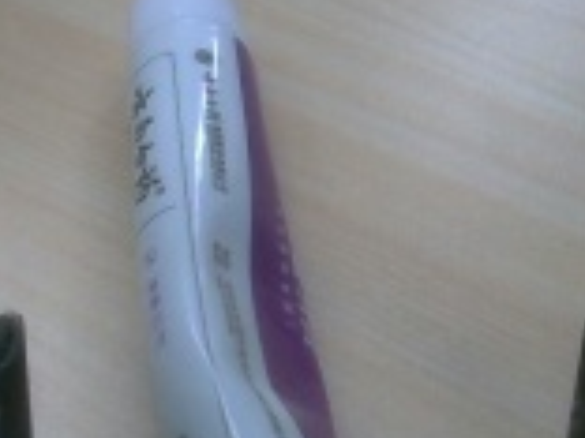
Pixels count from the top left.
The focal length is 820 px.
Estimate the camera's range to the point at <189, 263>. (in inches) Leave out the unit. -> 5.3
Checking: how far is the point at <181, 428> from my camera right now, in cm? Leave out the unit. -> 11.7
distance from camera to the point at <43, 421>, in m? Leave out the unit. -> 0.147
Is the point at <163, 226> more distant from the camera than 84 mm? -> yes
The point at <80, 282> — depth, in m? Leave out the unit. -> 0.168
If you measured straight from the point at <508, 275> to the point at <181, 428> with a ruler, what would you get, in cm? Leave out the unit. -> 9.0
